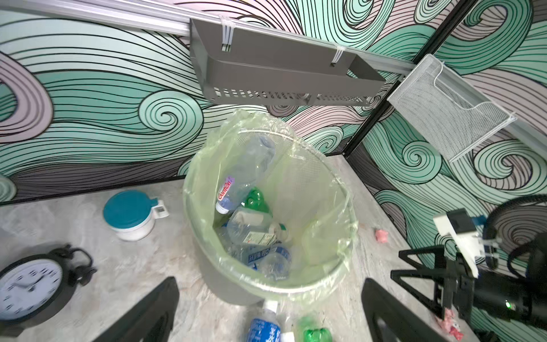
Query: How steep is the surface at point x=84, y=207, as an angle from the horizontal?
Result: ~0 degrees.
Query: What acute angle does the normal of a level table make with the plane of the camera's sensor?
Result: ~46 degrees.
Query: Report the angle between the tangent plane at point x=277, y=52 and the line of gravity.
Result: ~0 degrees.
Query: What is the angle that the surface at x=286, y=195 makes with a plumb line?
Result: ~2 degrees.
